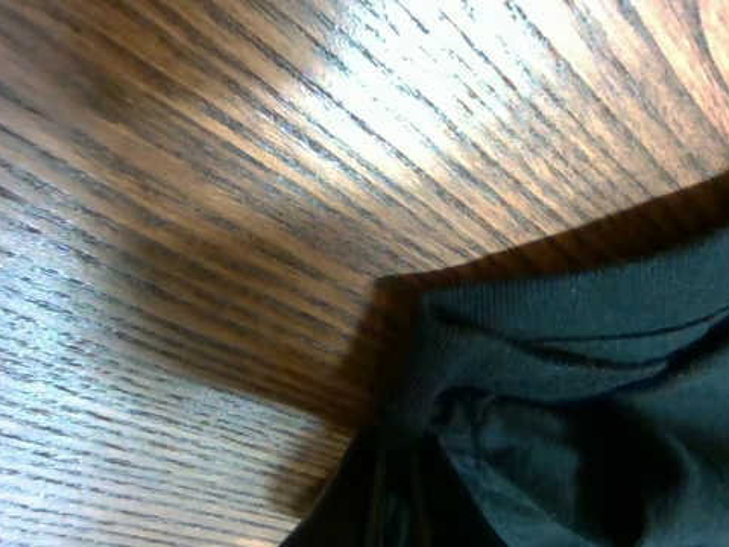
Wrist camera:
How far is the surface at (38,524) located from the surface at (175,298) (cm)? Roughly is fine.
Answer:
Roughly 5 centimetres.
Tell me the distance between the camera and the surface at (705,236). Report lengths in cm. Roughly is fine.
Answer:
Close to 9 centimetres.
How far is the surface at (38,524) from me, looking through this camera (cm)? Roughly is fine.
Answer:
Somewhere near 9 centimetres.
From the camera's point of view, is the surface at (682,91) more than 14 centimetres away?
Answer:
No.
